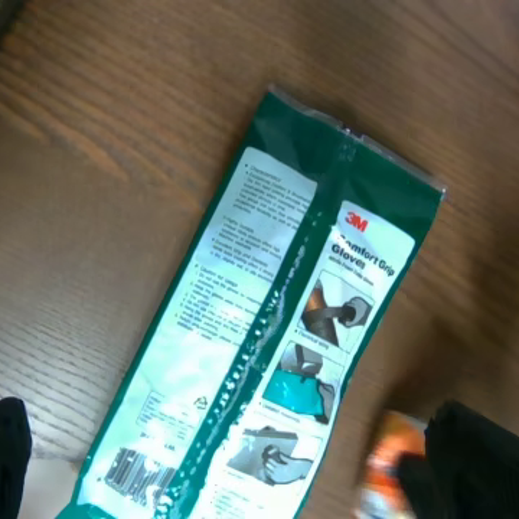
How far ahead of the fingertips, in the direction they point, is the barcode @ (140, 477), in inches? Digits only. 4.9
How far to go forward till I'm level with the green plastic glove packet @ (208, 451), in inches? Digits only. 5.1
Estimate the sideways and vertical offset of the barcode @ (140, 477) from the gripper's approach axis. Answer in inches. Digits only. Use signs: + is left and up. [+2.0, -6.6]
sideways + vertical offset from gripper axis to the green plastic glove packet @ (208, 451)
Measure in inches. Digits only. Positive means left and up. [+0.4, -6.1]
